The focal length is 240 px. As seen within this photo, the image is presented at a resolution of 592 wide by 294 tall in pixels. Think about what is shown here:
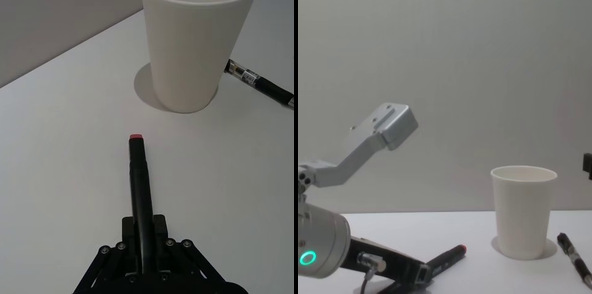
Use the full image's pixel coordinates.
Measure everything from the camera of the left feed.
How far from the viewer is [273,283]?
16.1 cm

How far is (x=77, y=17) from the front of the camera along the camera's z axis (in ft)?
0.958

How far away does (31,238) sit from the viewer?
0.170 m

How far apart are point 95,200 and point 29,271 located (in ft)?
0.214

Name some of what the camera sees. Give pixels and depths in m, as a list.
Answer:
- pen (139, 184): 0.177 m
- cup (192, 55): 0.179 m

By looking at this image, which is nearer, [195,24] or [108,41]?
[195,24]

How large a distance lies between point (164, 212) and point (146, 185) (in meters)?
0.027

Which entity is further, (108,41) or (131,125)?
(108,41)

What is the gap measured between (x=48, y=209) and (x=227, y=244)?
0.443 ft

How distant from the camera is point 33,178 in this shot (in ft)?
0.651

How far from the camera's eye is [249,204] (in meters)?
0.192

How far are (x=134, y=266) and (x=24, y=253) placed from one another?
0.267ft

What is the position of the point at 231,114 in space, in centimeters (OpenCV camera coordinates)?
(8.4, -3.2, 24.6)

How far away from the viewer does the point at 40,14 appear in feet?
0.845

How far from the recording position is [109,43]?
0.316m

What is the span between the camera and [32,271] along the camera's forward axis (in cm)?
15.8

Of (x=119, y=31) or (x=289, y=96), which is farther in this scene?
(x=119, y=31)

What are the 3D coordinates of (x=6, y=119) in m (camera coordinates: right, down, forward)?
(-0.142, -0.028, 0.236)
